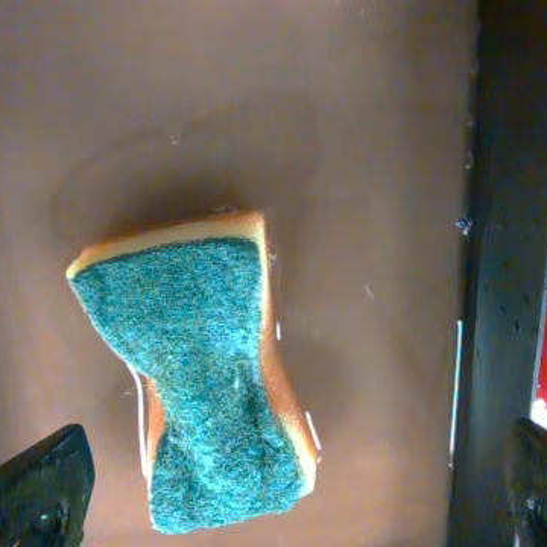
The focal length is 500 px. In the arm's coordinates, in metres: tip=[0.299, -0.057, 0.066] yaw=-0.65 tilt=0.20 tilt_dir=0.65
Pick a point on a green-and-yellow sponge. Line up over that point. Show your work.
Green-and-yellow sponge: pixel (201, 365)
Where the gripper would land: (287, 320)
Gap right in the image ≈ -0.025 m
Gap up in the image ≈ -0.004 m
Image right, in the arm's axes = (cos(yaw), sin(yaw)) = (cos(-0.65), sin(-0.65)) = (0.796, -0.605)
Image up, in the arm's axes = (-sin(yaw), cos(yaw)) = (0.605, 0.796)
Move = gap right * image right + gap up * image up = -0.025 * (0.796, -0.605) + (-0.004) * (0.605, 0.796) = (-0.022, 0.012) m
Target = tip + move = (0.299, -0.057) + (-0.022, 0.012) = (0.277, -0.045) m
Distance to move = sqrt((-0.022)^2 + 0.012^2) = 0.025 m
Lined up already (within 0.02 m)? 0.025 >= 0.02, so no
